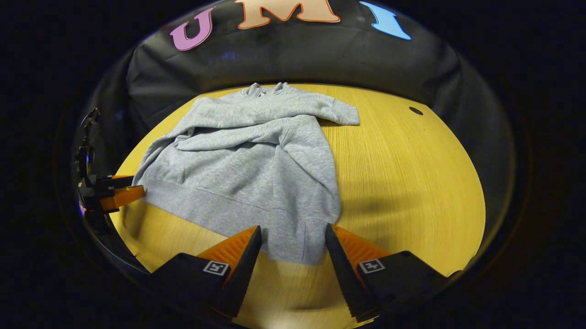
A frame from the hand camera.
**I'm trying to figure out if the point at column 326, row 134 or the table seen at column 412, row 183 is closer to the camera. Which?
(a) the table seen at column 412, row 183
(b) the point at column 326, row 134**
a

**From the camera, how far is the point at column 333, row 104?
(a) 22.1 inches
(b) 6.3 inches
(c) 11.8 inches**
c

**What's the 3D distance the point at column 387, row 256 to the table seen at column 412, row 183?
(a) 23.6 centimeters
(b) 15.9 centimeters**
b

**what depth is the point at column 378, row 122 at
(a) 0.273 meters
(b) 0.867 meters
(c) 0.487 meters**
a

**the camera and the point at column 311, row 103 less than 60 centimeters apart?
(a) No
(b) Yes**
b

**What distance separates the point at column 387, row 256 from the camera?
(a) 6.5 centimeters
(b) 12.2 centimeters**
a

